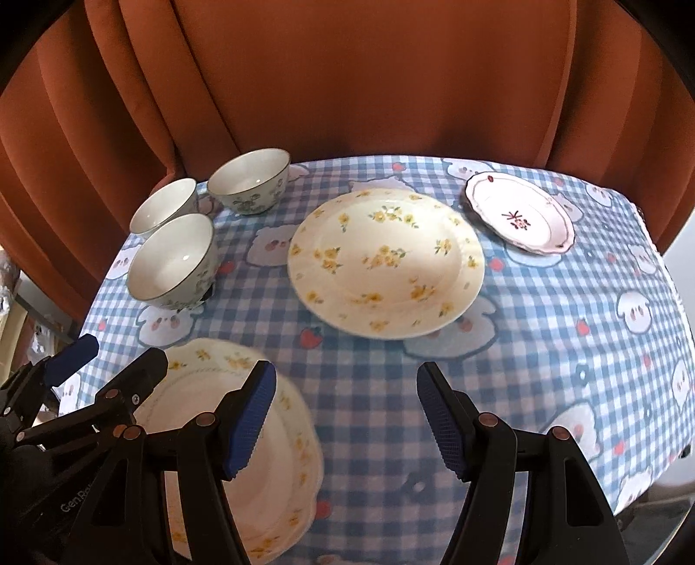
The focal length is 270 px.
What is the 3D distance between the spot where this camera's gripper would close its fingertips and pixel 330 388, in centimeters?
11.1

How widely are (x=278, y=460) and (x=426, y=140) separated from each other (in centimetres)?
50.4

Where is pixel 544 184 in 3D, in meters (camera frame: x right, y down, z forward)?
(0.383, -0.218, 0.374)

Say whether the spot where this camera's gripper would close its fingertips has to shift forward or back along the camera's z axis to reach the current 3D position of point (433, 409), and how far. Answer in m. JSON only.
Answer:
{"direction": "back", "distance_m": 0.039}

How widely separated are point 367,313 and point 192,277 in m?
0.170

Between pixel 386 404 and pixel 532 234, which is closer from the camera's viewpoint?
pixel 386 404

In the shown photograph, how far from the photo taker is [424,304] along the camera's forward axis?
0.765ft

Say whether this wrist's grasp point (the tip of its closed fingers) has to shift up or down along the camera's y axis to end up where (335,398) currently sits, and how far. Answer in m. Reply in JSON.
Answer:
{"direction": "down", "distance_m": 0.052}

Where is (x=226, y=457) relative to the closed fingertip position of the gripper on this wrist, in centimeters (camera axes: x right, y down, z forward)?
(-3.4, 0.8, -6.9)

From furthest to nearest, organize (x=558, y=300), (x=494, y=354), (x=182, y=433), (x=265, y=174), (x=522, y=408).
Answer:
(x=265, y=174) → (x=558, y=300) → (x=494, y=354) → (x=522, y=408) → (x=182, y=433)

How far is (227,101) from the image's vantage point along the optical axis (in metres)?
0.321

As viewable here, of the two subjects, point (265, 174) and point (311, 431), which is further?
point (265, 174)

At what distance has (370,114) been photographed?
0.363 metres

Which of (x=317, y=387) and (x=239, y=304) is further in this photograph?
(x=239, y=304)

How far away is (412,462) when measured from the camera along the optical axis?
0.613 feet

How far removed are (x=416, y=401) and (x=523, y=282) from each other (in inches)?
7.68

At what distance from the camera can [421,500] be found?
16.7 centimetres

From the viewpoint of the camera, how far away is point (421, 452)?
190 mm

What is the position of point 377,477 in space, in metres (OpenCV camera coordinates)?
(0.026, 0.147, 0.183)

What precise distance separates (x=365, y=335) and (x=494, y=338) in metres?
0.136

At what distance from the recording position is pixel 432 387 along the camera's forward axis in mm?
93

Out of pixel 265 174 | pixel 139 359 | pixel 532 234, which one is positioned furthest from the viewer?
pixel 265 174

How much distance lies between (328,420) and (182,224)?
11.07 inches

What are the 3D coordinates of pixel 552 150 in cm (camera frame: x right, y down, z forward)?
(42.2, -30.0, 35.9)

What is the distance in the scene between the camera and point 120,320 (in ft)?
0.959

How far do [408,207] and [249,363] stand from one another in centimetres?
25.1

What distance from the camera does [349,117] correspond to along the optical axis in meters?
0.370
